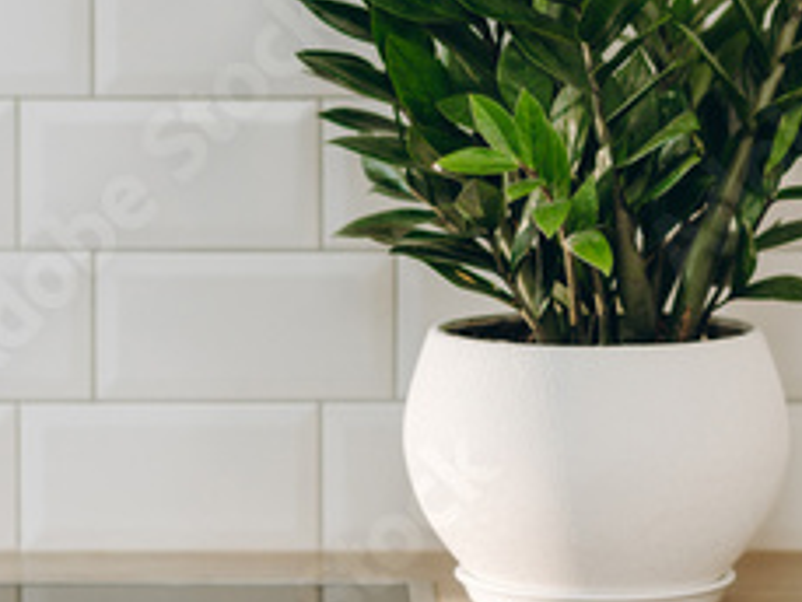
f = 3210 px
- Report the depth value at the spot at pixel [106, 159].
- roughly 211 centimetres
- Find the distance between the potted plant at [607, 113] and the camera.
- roughly 189 centimetres
- i need the depth for the subway tile at [169, 477]
- roughly 213 centimetres
- Depth of the round white planter from the viewer?
- roughly 188 centimetres
